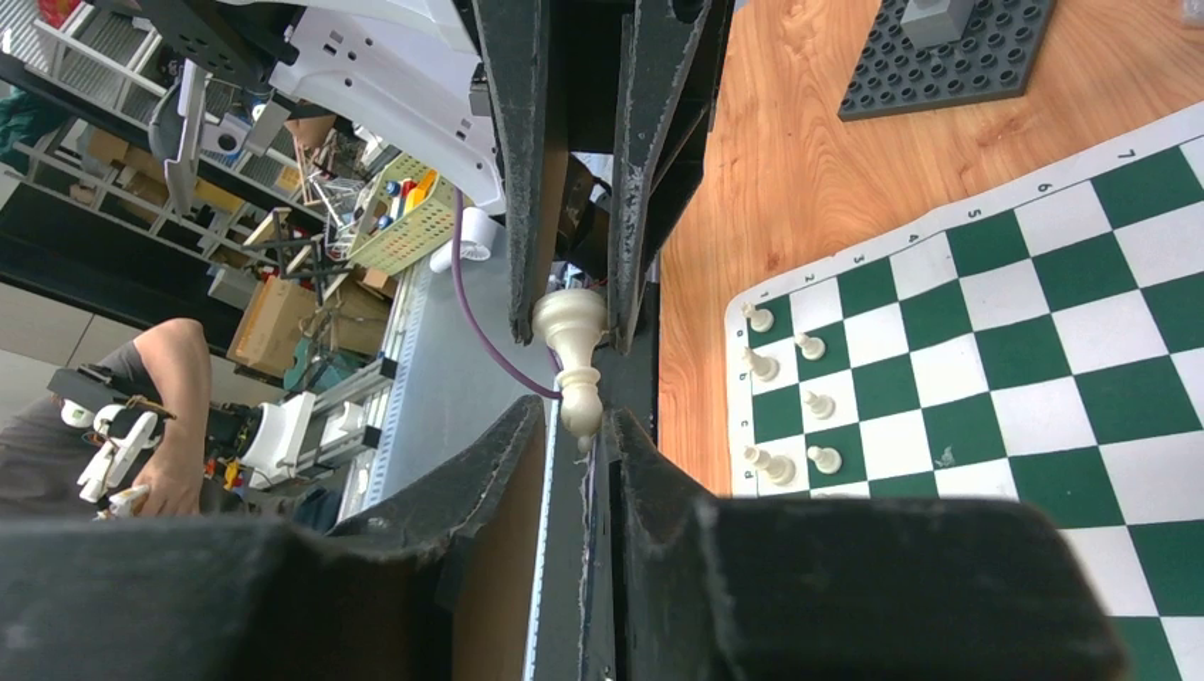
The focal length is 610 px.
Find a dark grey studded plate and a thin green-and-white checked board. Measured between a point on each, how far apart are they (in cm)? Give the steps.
Dark grey studded plate: at (976, 70), depth ≈ 40.6 cm
Thin green-and-white checked board: at (1005, 319), depth ≈ 33.8 cm
Offset across the image ≈ 17.2 cm
Depth offset = 40.6 − 33.8 = 6.8 cm
Total distance = √(offset across the image² + depth offset²) = √(17.2² + 6.8²) = 18.5 cm
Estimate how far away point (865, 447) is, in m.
0.367
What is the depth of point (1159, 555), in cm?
25.7
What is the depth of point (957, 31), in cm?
41.9
